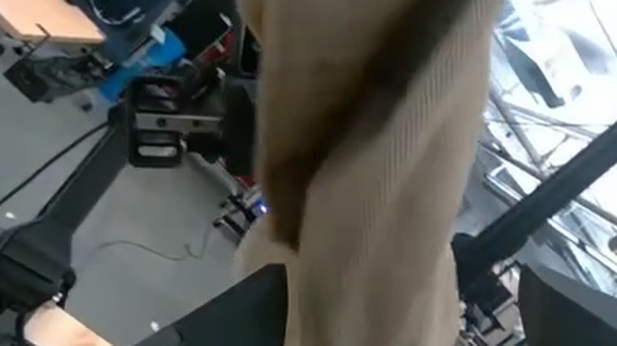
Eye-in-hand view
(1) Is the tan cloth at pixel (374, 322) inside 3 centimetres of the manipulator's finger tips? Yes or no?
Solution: Yes.
